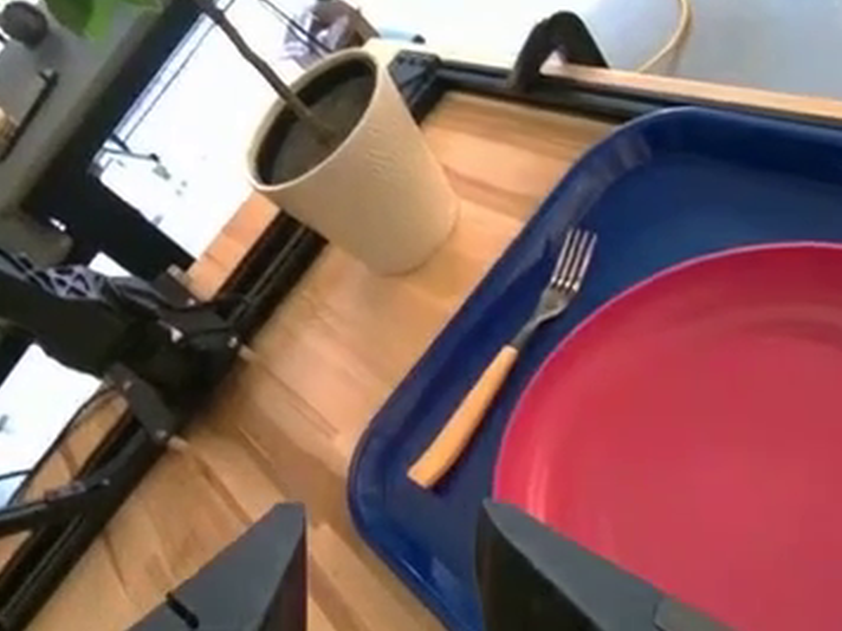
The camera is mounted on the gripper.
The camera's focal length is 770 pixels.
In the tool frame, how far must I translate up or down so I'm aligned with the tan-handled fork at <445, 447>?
down: 15.1 cm
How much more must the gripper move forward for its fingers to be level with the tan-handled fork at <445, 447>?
36.9 cm
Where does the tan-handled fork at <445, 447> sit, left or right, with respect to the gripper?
right
